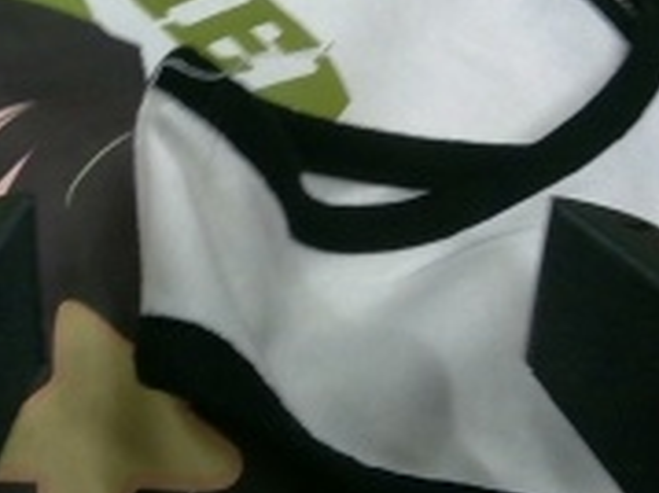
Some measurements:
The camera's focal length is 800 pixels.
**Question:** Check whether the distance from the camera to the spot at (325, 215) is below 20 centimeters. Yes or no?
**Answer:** yes

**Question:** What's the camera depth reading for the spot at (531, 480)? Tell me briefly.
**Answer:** Around 12.2 centimeters.

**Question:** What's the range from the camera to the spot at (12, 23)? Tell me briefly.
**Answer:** 14.3 centimeters.

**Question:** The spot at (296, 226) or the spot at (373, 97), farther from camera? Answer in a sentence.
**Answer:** The spot at (373, 97) is the more distant one.

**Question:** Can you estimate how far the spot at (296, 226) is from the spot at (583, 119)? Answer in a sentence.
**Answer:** It comes to 6.3 centimeters.

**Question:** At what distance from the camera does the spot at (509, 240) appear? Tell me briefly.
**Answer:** Close to 13.7 centimeters.

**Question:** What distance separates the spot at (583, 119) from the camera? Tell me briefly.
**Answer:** 15.7 centimeters, roughly.

